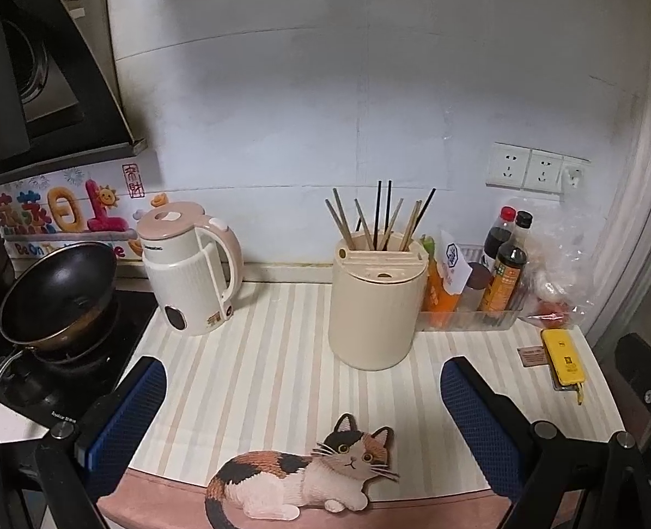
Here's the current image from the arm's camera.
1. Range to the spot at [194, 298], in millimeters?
585
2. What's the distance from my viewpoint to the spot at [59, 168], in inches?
19.5
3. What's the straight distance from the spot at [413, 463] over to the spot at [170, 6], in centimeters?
85.1
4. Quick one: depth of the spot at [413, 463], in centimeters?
43.4
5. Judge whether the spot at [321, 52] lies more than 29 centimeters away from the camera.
Yes.
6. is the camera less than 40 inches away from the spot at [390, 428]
Yes.
